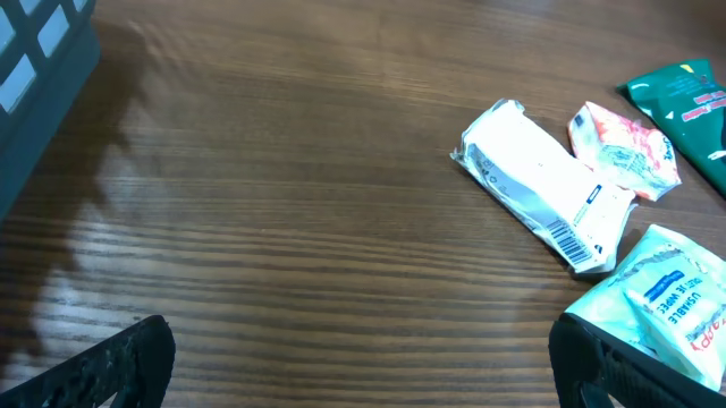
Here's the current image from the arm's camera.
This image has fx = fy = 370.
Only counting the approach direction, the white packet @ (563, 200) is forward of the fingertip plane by 14 centimetres.
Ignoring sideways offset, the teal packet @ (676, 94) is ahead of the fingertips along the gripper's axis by 28 centimetres.
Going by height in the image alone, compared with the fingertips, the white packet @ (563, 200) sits higher.
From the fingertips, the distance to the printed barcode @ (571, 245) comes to 19 centimetres.
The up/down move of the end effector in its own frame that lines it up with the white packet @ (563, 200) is 3 centimetres down.
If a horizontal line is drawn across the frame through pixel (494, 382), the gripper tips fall above it.
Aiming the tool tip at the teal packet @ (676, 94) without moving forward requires 29 centimetres to the right and 2 centimetres up.
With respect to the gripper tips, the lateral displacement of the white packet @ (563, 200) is 13 centimetres to the right.
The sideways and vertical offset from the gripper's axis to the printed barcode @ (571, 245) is 13 centimetres to the right and 5 centimetres down.
